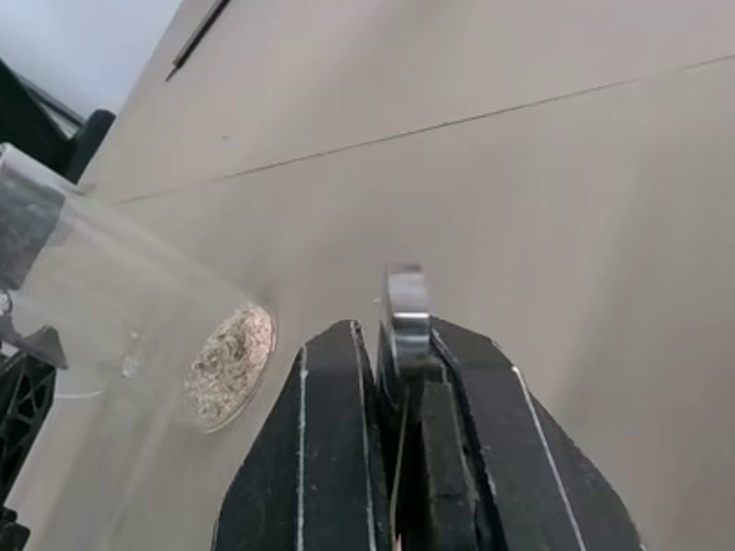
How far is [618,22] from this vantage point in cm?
24.1

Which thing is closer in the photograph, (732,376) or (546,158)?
(732,376)

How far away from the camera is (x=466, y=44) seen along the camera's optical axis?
301 millimetres

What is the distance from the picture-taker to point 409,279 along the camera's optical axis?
82 mm

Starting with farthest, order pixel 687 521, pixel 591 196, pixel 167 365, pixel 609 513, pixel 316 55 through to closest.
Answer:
pixel 316 55
pixel 167 365
pixel 591 196
pixel 687 521
pixel 609 513

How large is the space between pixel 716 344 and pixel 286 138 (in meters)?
0.264

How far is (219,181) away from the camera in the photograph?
1.373ft

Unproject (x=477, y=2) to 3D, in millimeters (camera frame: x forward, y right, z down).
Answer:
(311, 47, -117)

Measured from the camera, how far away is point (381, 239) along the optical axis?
0.275 meters

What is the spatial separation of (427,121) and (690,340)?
0.154m

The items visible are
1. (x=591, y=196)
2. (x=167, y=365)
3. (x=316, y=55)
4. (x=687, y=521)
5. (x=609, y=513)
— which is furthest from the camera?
(x=316, y=55)

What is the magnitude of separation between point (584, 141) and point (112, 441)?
0.857 feet

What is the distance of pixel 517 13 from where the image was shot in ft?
0.937

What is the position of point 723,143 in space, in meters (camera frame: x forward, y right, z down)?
(0.191, 0.091, -0.034)

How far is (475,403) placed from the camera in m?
0.072

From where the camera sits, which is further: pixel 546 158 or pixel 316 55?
pixel 316 55

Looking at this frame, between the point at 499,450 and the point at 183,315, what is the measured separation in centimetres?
23.0

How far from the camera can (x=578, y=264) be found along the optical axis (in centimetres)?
20.3

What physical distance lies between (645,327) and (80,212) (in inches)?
7.32

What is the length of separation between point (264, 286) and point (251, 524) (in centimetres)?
26.0

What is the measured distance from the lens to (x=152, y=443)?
0.321 meters

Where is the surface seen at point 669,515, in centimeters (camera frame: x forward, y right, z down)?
(15.1, 6.2, 5.0)
